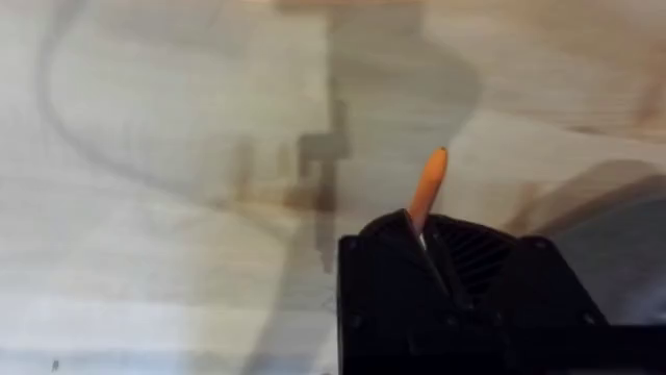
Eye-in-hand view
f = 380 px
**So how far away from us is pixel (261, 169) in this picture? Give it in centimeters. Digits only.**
26.4

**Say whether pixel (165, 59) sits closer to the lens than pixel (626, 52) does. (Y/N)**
Y

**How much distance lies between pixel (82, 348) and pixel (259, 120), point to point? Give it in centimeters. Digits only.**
23.3

